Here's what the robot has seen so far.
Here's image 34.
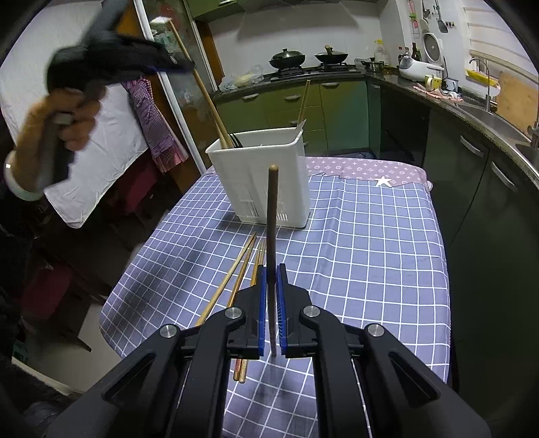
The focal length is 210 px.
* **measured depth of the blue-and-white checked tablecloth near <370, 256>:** 0.286 m
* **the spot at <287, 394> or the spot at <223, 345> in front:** the spot at <223, 345>
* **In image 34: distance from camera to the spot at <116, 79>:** 0.171 m
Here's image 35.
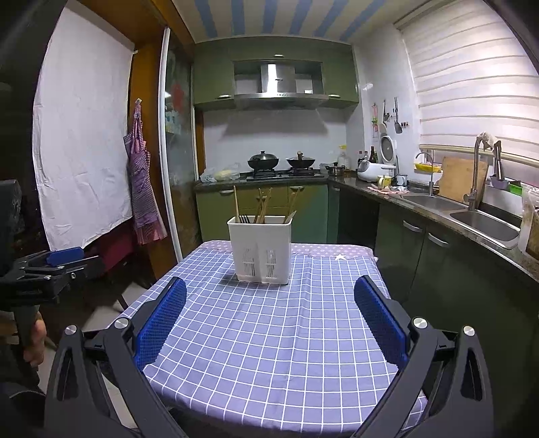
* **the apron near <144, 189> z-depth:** 1.238 m
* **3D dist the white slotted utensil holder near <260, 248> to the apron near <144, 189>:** 1.169 m
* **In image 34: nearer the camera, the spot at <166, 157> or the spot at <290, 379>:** the spot at <290, 379>
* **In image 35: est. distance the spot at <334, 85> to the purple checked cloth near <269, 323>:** 2.302 m
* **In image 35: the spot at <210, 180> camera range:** 2.083 m
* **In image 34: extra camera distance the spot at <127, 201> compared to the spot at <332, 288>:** 0.911 m
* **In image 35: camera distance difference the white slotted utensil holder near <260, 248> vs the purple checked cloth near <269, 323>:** 0.104 m
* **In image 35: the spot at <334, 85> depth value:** 1.790 m
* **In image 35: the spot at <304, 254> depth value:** 0.644 m
